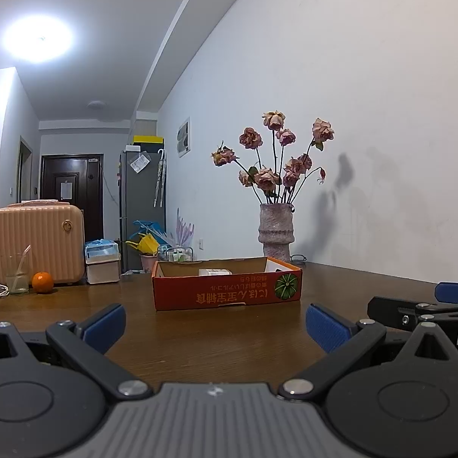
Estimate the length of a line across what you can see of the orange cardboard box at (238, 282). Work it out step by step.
True size ≈ 32.2 cm
Edges: (152, 286), (302, 280)
Size in the image = √((302 − 152)² + (286 − 280)²) = 150 px
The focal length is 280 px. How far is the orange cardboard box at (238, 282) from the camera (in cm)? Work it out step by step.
Depth = focal length × true size ÷ size in the image = 280 × 32.2 ÷ 150 = 60.1 cm
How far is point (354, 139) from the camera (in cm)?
89.2
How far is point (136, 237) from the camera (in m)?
3.172
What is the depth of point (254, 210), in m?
1.583
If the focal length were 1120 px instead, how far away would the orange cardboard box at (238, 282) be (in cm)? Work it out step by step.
Depth = focal length × true size ÷ size in the image = 1120 × 32.2 ÷ 150 = 240.4 cm
